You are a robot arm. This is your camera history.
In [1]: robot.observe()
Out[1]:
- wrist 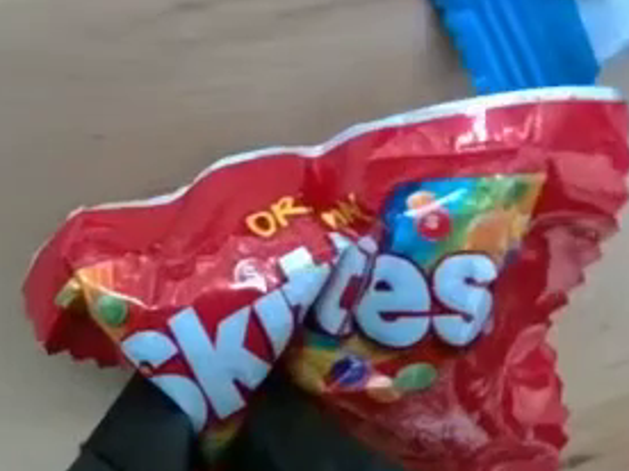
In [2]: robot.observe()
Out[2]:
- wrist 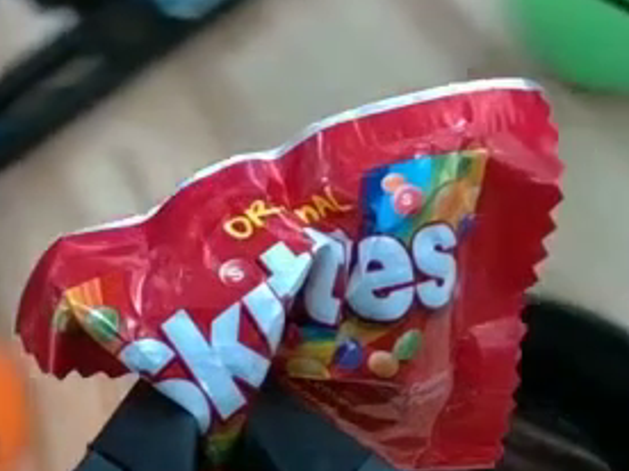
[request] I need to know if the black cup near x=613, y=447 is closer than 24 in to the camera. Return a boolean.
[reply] True
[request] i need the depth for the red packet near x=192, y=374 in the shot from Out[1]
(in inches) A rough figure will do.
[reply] 3 in.
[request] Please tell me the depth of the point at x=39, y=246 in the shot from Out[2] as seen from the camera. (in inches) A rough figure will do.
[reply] 20 in.
